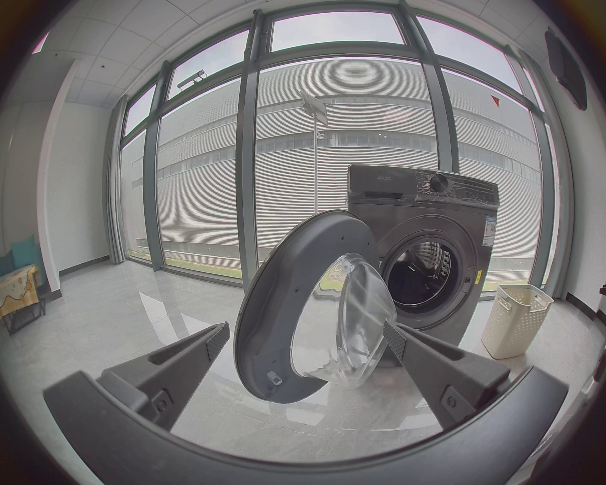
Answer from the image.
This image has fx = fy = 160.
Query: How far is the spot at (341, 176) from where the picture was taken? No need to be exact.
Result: The spot at (341, 176) sits about 1.08 m away.
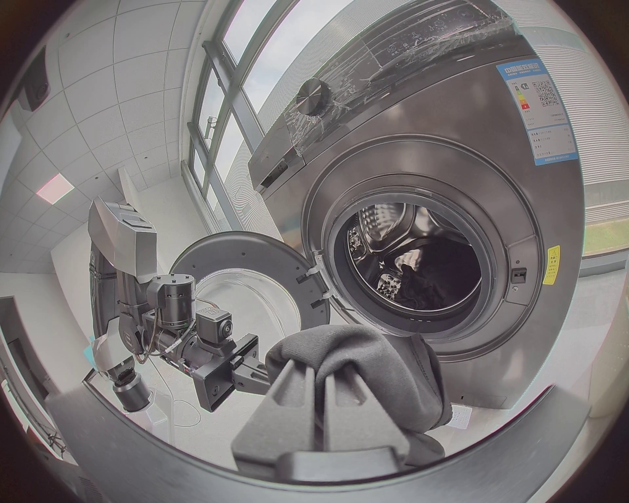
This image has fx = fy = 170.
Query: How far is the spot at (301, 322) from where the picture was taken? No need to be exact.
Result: The spot at (301, 322) sits about 0.41 m away.
